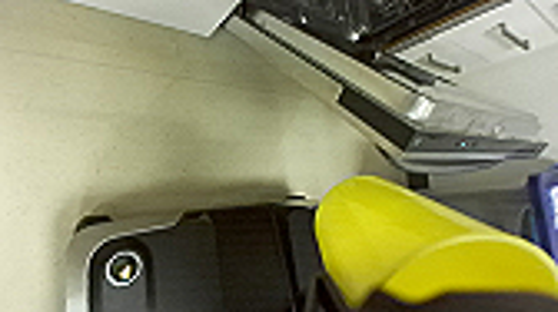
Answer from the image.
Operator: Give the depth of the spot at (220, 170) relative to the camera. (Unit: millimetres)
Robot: About 941 mm from the camera.
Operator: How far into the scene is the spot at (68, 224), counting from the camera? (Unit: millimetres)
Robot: The depth is 699 mm.
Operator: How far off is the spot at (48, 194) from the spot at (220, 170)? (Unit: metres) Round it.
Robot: The distance is about 0.43 m.
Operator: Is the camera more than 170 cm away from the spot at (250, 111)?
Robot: No
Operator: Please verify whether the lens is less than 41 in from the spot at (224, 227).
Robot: Yes
